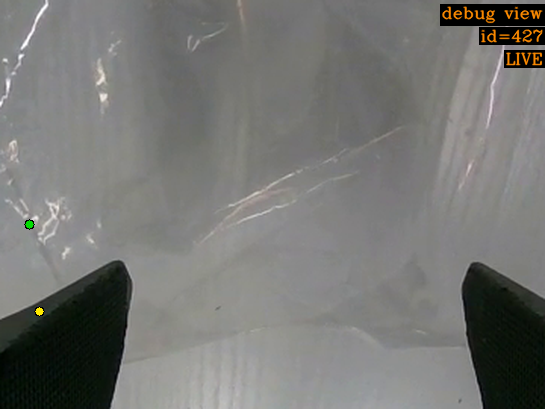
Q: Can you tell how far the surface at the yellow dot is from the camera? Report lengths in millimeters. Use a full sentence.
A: The camera is separated from the surface at the yellow dot by 116 mm.
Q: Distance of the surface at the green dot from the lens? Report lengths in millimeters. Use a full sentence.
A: The distance between the camera and the surface at the green dot comes out to 220 mm.
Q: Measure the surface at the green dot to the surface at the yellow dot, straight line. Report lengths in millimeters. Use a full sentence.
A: The estimated distance from the surface at the yellow dot to the surface at the green dot is 114 mm.
